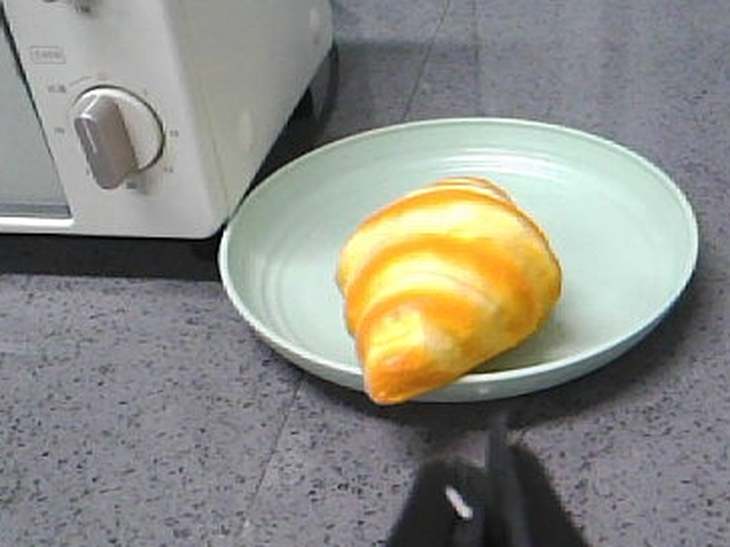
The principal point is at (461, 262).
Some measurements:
1. State the position of the bread relative to the fingertips of the gripper as x, y, z values in meters, with the camera axes being x right, y down, z forward.
(-0.007, -0.027, 0.212)
